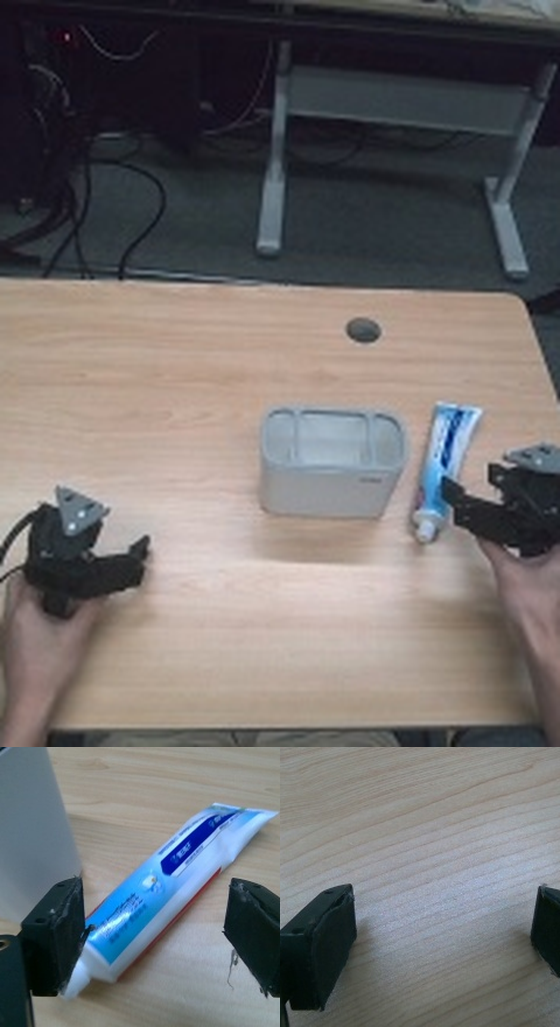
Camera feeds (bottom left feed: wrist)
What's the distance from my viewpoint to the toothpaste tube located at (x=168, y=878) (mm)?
159
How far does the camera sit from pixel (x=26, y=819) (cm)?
12.4
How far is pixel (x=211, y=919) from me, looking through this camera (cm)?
17.6
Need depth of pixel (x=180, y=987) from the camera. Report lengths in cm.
15.2
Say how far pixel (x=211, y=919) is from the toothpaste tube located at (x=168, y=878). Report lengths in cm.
4.6
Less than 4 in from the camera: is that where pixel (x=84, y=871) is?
Nope.
